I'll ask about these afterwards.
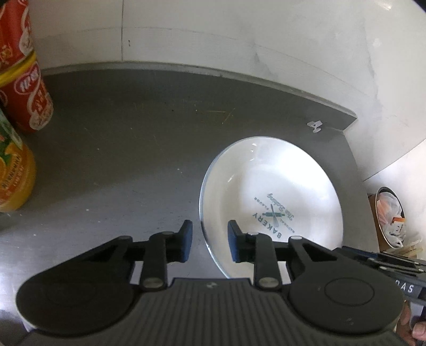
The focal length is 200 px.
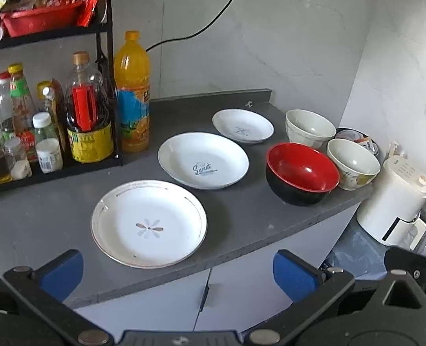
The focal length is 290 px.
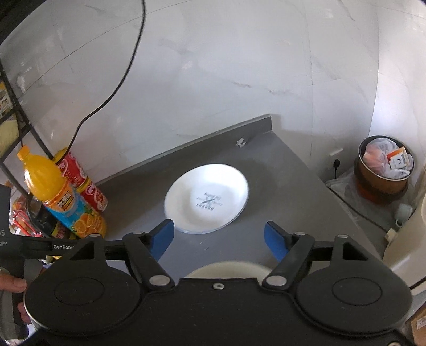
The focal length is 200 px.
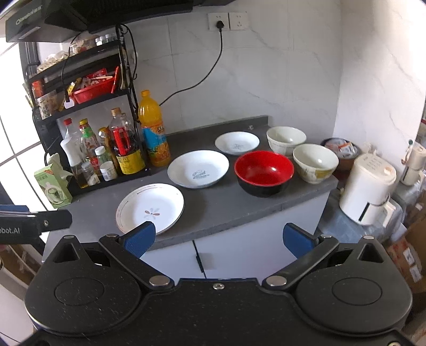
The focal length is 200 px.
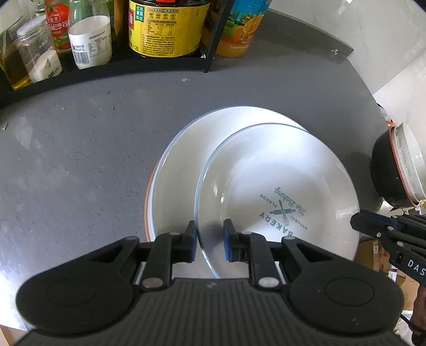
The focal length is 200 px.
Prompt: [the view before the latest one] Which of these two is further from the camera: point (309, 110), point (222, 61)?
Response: Point (309, 110)

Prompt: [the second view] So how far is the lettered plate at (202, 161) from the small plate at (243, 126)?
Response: 22.8 centimeters

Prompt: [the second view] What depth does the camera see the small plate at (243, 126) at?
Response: 86.7 centimeters

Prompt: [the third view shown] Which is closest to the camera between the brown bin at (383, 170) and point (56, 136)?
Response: Point (56, 136)

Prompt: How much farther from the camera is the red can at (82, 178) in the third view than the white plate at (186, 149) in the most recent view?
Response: 27.4 centimeters

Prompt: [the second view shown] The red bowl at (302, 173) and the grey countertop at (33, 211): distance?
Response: 60.3 centimeters

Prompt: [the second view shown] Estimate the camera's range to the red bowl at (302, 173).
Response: 67.8 centimeters

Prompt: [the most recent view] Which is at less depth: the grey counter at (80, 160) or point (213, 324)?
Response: Point (213, 324)

